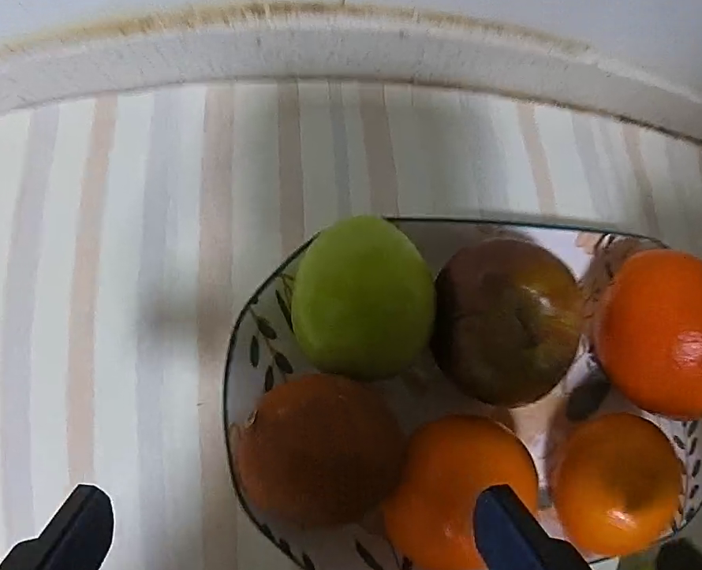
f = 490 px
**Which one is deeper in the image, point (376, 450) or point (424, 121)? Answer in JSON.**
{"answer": "point (424, 121)"}

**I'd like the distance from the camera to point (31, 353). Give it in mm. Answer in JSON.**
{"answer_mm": 188}

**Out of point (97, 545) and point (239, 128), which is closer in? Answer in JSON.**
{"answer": "point (97, 545)"}

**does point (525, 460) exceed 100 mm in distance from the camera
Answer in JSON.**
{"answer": true}

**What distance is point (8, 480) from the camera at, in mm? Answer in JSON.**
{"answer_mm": 169}

